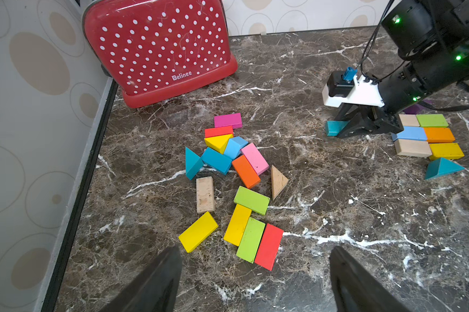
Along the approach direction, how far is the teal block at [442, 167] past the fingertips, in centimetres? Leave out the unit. 22.2
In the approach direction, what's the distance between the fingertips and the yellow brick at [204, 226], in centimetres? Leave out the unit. 15.8
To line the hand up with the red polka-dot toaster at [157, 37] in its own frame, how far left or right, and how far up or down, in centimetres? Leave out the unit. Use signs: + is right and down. (-17.4, -11.8)
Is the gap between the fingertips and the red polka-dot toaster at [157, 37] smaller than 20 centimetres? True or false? false
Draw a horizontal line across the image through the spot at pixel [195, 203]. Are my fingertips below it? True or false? true
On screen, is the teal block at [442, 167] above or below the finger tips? above
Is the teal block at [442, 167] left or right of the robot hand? right
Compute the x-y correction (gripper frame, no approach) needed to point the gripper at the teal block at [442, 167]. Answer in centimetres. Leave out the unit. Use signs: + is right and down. (34.9, 8.1)
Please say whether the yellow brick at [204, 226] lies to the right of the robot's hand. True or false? false
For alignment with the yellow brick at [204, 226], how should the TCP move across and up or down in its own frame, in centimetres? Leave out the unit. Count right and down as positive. (-8.2, 15.2)
